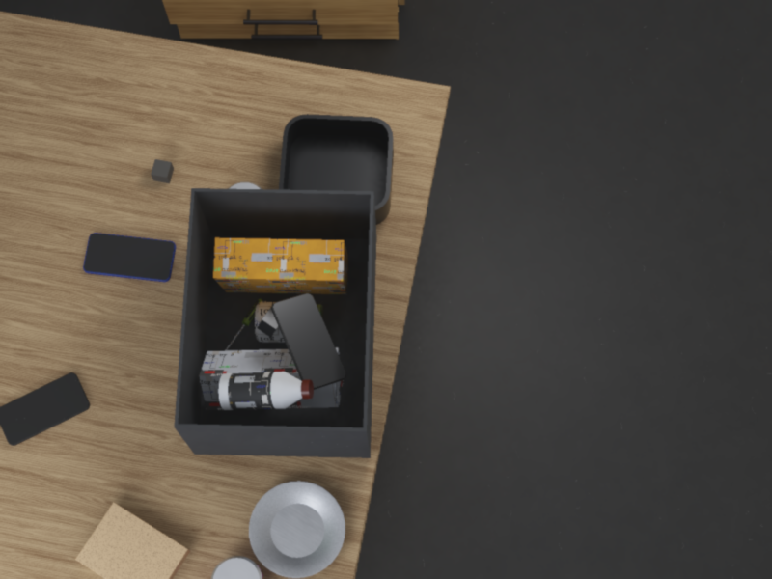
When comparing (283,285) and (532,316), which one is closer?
(283,285)

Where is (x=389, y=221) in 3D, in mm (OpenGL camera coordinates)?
(6, 122, -2510)

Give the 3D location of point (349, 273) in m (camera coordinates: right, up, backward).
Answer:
(-0.064, 0.028, -2.478)

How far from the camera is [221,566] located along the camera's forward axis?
229.4 cm

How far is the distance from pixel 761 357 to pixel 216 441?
4.398 feet

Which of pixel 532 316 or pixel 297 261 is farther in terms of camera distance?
pixel 532 316

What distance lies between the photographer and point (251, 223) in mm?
2435

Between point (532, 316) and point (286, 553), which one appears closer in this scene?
point (286, 553)

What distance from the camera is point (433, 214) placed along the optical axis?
10.356ft

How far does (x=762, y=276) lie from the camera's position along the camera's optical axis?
10.173 feet

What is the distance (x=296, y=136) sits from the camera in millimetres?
2551

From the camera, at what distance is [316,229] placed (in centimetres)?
245.5

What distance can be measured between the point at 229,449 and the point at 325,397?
0.190m

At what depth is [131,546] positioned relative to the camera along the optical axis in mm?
2312

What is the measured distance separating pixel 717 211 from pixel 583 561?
84.5cm

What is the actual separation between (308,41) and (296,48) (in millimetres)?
32

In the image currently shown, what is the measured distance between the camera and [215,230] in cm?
247.2
